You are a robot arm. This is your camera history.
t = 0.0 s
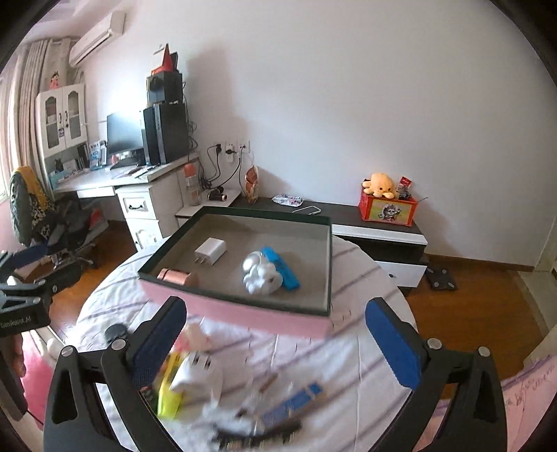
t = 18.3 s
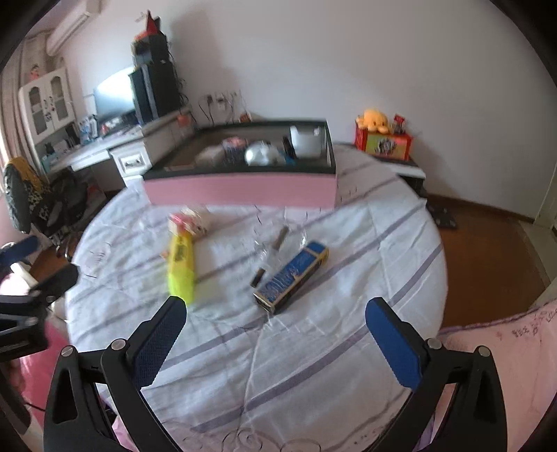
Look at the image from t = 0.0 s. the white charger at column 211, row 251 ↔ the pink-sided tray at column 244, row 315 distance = 15.9 centimetres.
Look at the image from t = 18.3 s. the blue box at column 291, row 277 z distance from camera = 17.6 centimetres.
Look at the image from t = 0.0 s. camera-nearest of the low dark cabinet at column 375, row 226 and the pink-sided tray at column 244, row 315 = The pink-sided tray.
